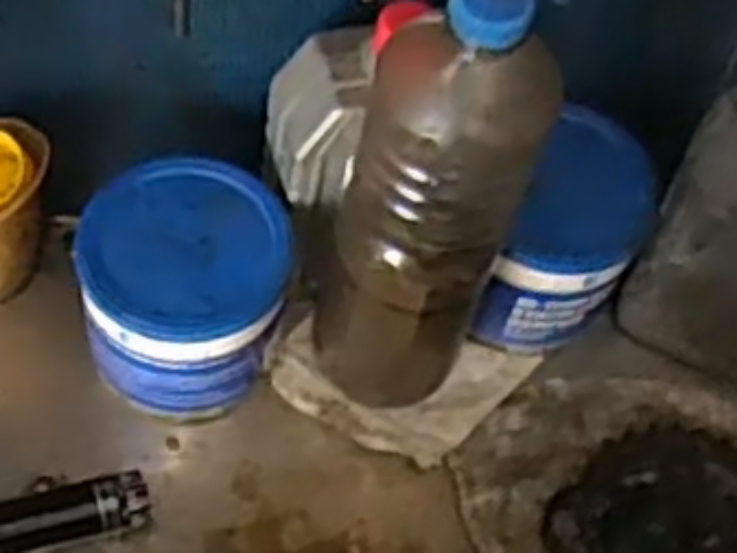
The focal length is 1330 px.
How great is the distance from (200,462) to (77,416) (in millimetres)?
74

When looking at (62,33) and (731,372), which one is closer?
(62,33)

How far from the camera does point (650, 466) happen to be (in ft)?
2.29

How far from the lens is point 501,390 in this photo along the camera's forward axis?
2.337 ft

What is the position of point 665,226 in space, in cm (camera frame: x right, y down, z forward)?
(14.2, -2.4, 67.3)

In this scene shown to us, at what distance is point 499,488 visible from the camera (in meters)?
0.68

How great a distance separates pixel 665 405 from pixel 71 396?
310mm

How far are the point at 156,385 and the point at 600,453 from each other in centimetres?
23.0

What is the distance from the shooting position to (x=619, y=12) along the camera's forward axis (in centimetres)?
68.9

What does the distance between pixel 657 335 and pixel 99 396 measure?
29.5 centimetres

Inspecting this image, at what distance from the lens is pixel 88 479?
0.66 meters

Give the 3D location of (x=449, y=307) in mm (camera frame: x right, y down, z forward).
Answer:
(36, 14, 626)

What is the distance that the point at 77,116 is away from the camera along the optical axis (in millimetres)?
680

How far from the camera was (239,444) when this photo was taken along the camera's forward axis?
67.8 cm

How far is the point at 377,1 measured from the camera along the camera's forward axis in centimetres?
62.4

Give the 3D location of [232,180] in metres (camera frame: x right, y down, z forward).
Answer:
(-0.067, -0.048, 0.657)

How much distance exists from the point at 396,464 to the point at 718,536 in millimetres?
158

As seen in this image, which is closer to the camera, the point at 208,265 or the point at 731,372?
the point at 208,265

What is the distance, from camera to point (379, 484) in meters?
0.68

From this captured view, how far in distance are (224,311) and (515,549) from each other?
0.19 m
